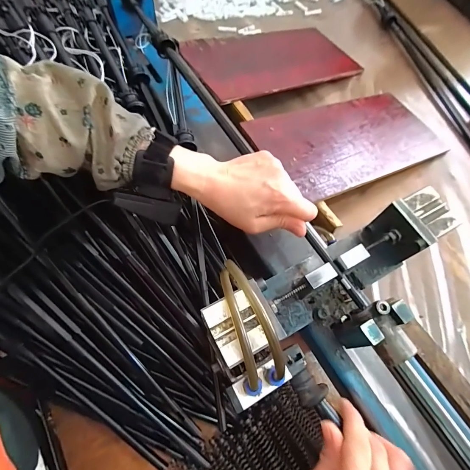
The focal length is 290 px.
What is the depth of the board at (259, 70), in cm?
55.3
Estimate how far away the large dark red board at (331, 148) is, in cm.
48.1
